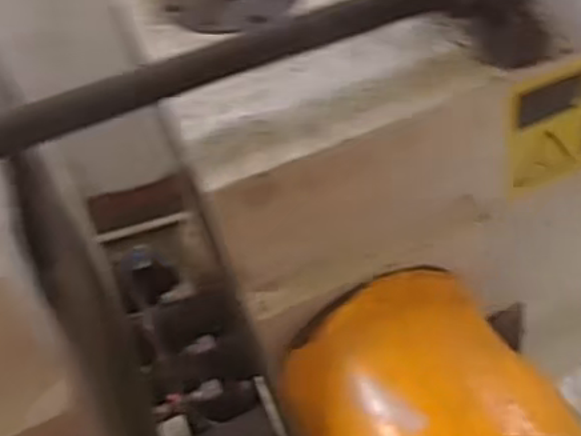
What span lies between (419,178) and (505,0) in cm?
11.4

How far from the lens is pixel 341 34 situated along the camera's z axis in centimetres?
41.0

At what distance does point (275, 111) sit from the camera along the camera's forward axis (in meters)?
0.44

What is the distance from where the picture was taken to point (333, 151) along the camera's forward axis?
16.32 inches

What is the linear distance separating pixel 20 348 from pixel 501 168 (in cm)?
27.7

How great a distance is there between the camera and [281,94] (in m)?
0.45

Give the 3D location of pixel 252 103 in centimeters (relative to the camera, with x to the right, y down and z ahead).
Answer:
(-2.0, -6.5, 44.4)

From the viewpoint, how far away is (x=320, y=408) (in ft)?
1.48

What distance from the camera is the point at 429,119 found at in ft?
1.36

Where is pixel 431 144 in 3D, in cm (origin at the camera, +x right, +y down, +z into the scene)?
(7.9, -4.1, 42.9)

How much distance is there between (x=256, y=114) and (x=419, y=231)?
0.12 m

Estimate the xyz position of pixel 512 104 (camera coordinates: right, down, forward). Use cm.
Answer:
(13.0, -6.6, 44.0)

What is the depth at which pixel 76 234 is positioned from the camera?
740 mm

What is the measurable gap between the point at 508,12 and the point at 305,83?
0.12 meters

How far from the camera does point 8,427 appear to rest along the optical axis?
44.8cm

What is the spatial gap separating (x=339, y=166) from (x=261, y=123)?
0.05 metres

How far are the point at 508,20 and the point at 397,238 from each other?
0.14m

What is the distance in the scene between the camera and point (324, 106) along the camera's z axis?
435 millimetres
